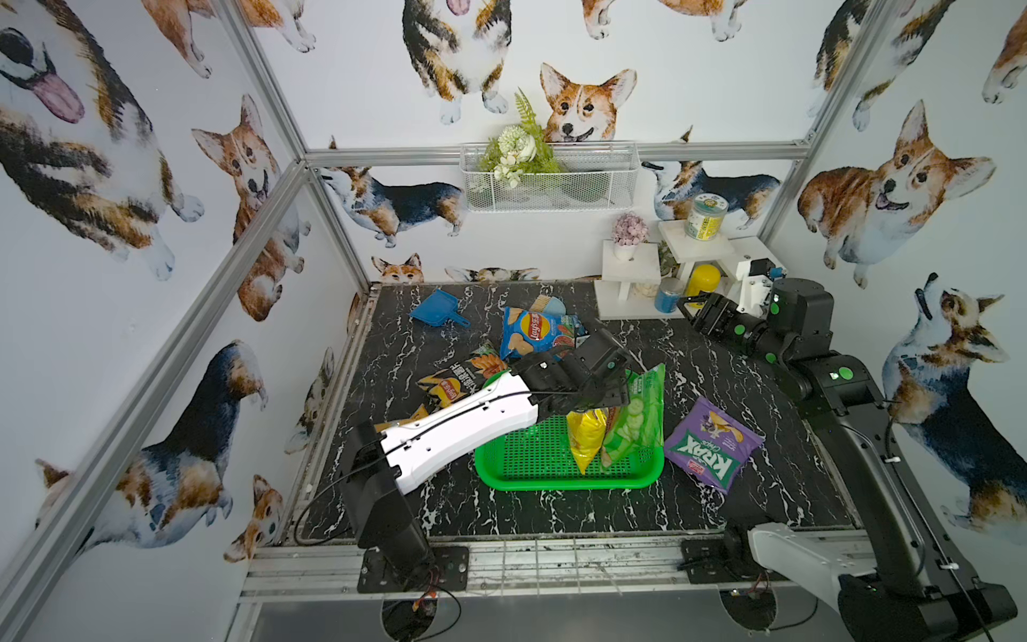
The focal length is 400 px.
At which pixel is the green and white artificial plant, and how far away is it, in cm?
(520, 149), 79.2 cm
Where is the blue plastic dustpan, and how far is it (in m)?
(441, 307), 1.197 m
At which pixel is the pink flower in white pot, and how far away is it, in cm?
(628, 229), 99.8 cm
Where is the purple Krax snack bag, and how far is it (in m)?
(712, 445), 0.872 m
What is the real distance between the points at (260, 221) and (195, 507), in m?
0.511
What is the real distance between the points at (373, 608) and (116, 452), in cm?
48.6
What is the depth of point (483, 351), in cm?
100.1
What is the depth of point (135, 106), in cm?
55.3
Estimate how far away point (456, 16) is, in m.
0.758
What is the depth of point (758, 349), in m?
0.559
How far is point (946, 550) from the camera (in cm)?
38.3
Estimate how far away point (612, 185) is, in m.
0.887
